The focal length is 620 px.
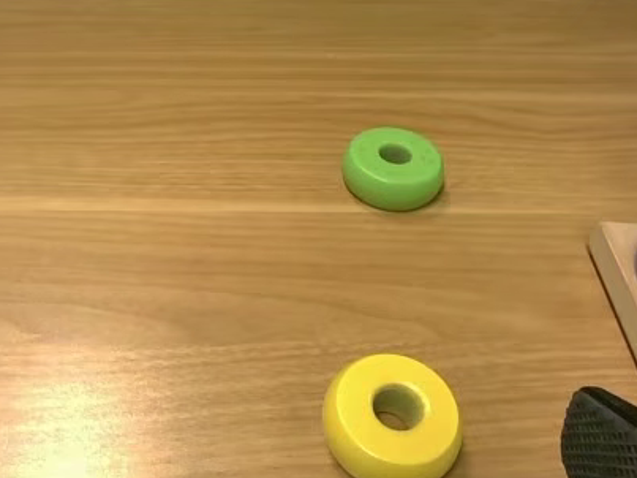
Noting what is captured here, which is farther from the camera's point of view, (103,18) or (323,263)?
(103,18)

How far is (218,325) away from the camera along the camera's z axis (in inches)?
10.13

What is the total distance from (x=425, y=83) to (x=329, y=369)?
0.236 m

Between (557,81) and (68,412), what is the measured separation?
37.4 centimetres

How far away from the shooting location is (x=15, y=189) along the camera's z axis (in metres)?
0.300

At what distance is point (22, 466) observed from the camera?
0.675 feet

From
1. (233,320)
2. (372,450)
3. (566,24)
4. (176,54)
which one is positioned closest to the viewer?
(372,450)

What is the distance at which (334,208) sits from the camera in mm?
317

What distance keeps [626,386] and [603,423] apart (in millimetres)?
207

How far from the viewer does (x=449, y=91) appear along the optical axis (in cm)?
41.0

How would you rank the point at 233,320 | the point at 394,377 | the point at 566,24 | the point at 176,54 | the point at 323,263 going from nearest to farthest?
the point at 394,377 < the point at 233,320 < the point at 323,263 < the point at 176,54 < the point at 566,24

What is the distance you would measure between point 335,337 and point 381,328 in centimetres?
2.1

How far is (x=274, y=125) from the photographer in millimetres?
362

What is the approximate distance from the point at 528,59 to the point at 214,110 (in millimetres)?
236

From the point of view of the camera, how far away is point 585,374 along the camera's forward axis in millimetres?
263

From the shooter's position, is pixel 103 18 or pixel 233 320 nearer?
pixel 233 320

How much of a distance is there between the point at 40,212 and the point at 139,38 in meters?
0.183

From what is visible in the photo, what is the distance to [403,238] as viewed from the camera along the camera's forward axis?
12.08 inches

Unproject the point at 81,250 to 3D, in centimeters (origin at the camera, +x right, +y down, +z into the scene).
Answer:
(-10.9, 0.5, 27.7)

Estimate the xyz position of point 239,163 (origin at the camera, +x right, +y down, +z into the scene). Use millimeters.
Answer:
(-43, -41, 334)

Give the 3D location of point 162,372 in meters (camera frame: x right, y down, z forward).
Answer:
(-0.061, 0.052, 0.238)

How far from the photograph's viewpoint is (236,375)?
0.242m

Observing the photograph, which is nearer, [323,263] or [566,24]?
[323,263]
